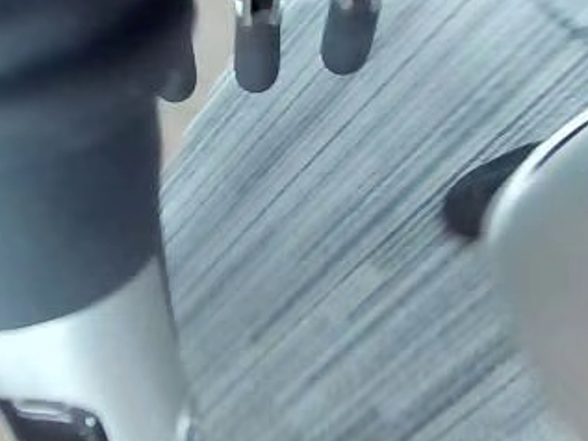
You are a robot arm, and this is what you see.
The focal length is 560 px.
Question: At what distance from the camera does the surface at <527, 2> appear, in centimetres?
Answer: Its depth is about 56.0 centimetres.

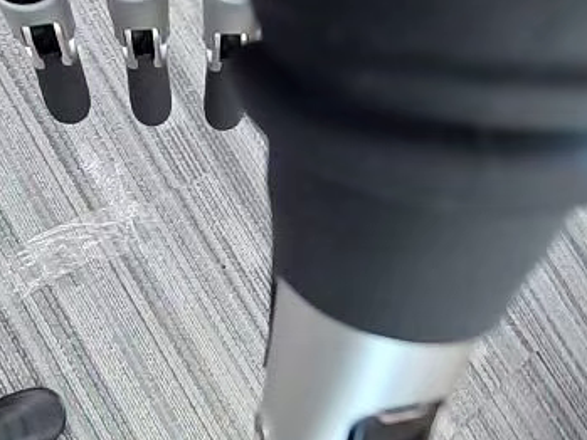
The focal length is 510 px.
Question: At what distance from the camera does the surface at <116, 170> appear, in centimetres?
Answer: Its depth is about 58.8 centimetres.

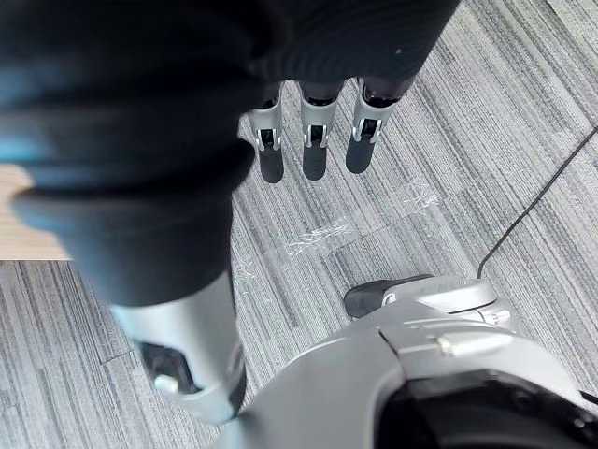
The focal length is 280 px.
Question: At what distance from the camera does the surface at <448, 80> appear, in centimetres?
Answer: Its depth is about 57.0 centimetres.

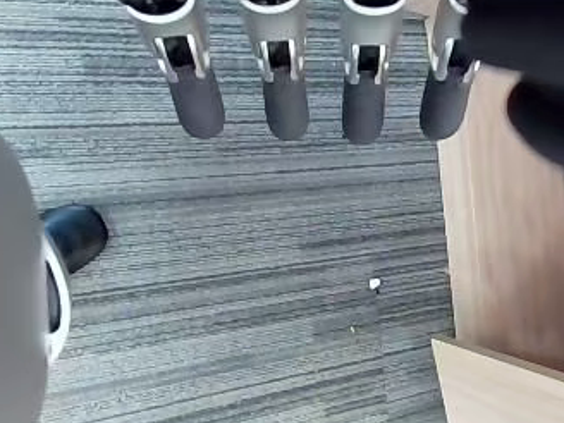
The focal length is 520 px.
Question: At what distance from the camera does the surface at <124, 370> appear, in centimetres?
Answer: Its depth is about 59.2 centimetres.

